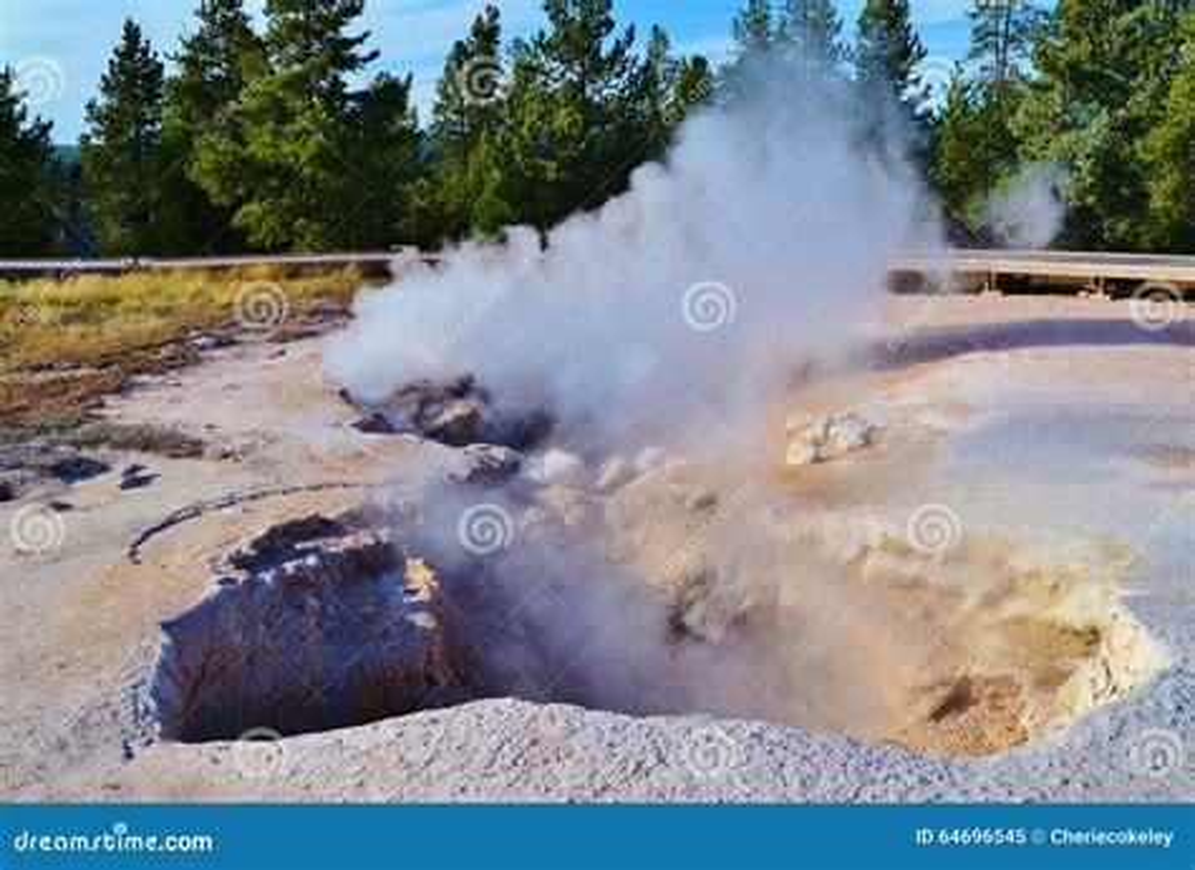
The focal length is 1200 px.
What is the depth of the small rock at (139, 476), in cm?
1147.7
